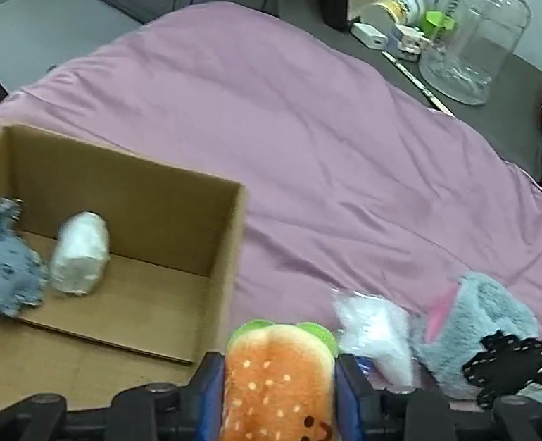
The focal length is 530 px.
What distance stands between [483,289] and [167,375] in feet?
0.729

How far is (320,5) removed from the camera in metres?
0.746

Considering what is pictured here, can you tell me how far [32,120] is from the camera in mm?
398

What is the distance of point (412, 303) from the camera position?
0.390 m

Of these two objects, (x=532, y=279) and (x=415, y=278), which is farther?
(x=532, y=279)

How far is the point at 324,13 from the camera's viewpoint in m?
0.744

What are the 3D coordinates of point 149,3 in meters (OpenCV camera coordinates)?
(-0.344, -0.613, 1.366)

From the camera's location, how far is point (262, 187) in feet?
1.410

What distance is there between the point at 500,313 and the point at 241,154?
24.6 centimetres

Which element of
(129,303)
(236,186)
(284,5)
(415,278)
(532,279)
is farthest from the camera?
(284,5)

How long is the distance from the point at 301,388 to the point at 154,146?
0.330 metres

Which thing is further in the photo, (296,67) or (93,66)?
(296,67)

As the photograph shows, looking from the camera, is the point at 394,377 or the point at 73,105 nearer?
the point at 394,377

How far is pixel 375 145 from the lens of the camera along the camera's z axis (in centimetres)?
50.2

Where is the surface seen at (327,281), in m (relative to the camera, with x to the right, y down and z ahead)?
(0.041, 0.044, 0.381)

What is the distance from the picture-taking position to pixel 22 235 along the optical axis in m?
0.330

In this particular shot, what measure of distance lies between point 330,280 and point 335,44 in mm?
448

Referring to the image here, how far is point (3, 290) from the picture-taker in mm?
267

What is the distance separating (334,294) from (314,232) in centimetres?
5.4

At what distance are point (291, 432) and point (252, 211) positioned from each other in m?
0.289

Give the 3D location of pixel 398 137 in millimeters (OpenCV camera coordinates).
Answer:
(128, -85, 517)

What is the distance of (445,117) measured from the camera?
0.579 m

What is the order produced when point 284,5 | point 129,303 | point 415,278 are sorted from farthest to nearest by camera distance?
point 284,5, point 415,278, point 129,303
